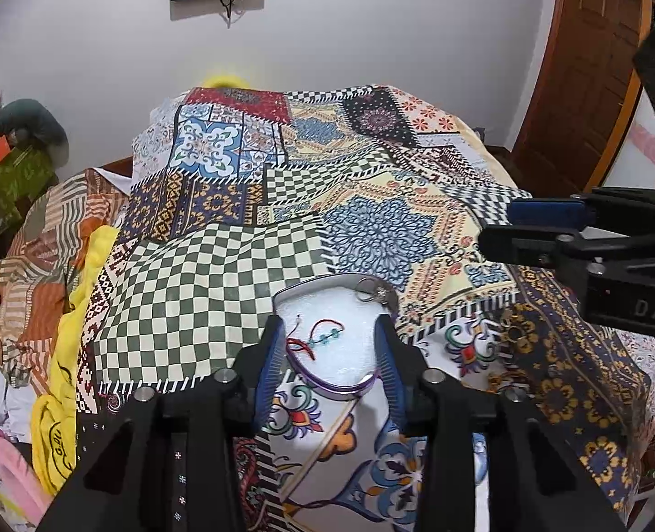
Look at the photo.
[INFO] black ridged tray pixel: No black ridged tray visible.
[INFO] depth to the point at (x=508, y=395): 62 mm.
[INFO] pixel of the heart-shaped tray: (x=353, y=323)
